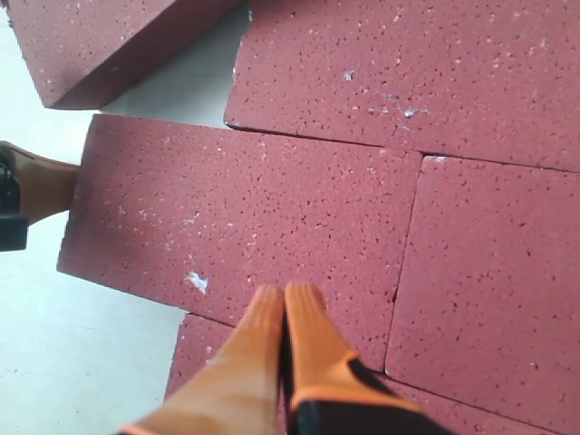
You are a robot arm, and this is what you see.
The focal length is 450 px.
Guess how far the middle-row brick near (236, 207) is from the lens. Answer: It's about 27.8 cm away.
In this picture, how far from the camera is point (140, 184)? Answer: Its depth is about 30.7 cm.
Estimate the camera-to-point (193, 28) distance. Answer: Approximately 31.4 cm.
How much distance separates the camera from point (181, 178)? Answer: It's about 29.6 cm away.
